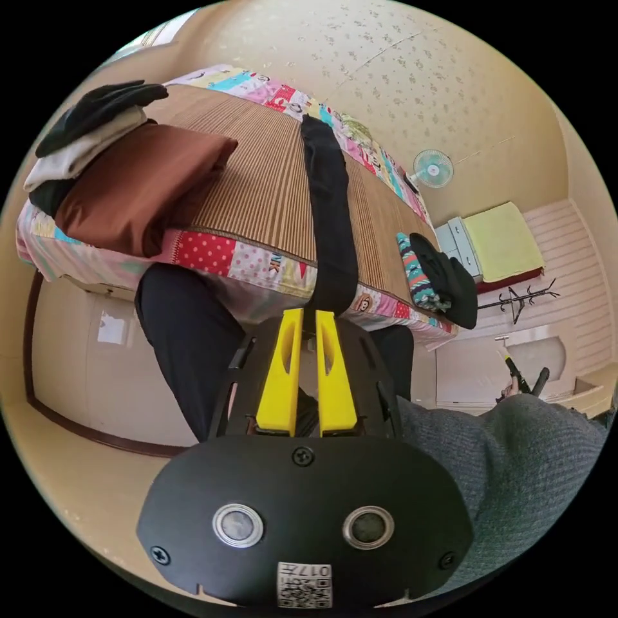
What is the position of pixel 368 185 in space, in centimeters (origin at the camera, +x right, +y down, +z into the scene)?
(31.5, -71.7, 81.7)

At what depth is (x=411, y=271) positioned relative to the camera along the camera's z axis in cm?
77.2

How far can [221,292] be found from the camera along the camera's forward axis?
16.45 inches

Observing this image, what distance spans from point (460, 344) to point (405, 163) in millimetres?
2542

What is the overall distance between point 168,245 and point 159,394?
0.786m

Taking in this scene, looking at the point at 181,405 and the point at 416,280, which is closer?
the point at 181,405

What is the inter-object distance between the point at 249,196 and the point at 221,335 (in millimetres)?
346

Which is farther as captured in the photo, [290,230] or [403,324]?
[403,324]

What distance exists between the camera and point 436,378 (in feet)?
8.023

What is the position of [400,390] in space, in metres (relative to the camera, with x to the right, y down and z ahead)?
(0.304, 0.254, 0.549)

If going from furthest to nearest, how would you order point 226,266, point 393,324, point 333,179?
point 393,324 > point 333,179 > point 226,266

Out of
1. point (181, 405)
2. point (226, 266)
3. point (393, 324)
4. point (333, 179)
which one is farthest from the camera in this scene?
point (393, 324)

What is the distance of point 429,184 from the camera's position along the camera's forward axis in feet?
4.209

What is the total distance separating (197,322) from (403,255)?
0.893 metres

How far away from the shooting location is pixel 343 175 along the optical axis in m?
0.615

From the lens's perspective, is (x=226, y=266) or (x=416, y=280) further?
(x=416, y=280)

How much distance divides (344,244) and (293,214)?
0.591 ft

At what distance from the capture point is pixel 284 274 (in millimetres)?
423

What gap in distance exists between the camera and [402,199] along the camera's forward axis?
43.08 inches

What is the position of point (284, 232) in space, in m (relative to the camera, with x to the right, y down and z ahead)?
(-0.068, -0.210, 0.425)

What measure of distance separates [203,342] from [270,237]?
0.902 ft

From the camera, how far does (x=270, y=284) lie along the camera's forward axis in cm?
42.1

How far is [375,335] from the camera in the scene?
737 millimetres
